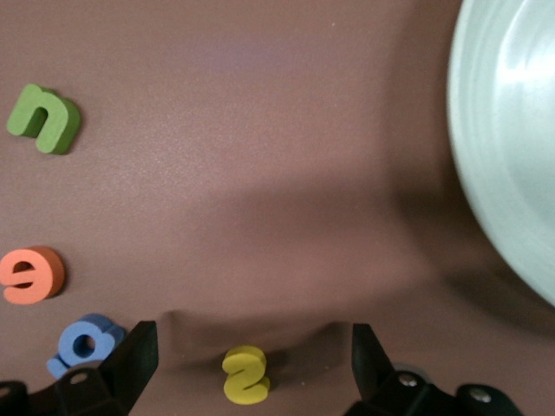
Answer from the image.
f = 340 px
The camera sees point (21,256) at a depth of 0.15 m.
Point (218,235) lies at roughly 0.15 m from the camera.
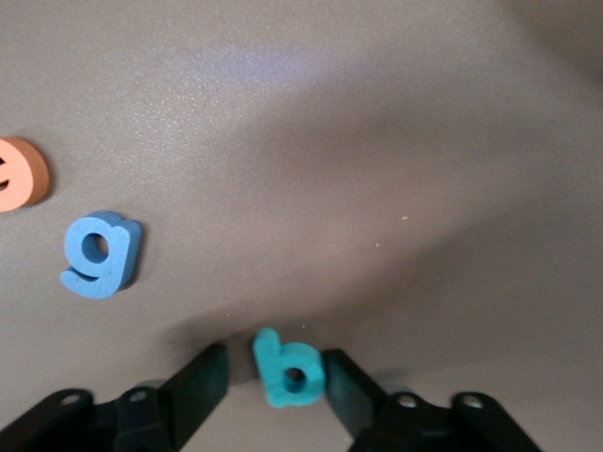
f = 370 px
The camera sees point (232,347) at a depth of 0.15 m.
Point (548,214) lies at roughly 0.13 m from the camera.
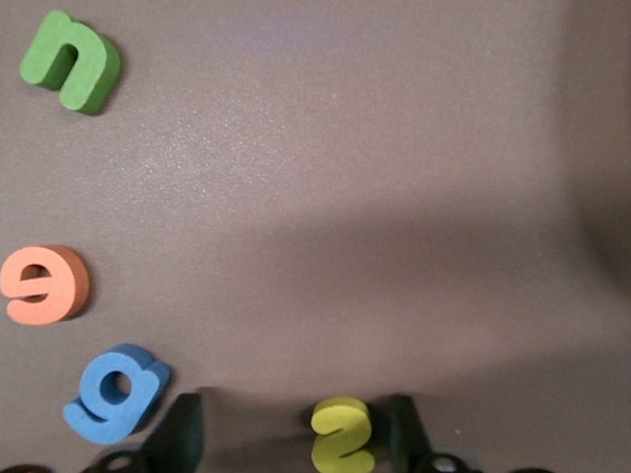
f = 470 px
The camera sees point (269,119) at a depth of 0.15 m.
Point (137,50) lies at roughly 0.15 m from the camera.
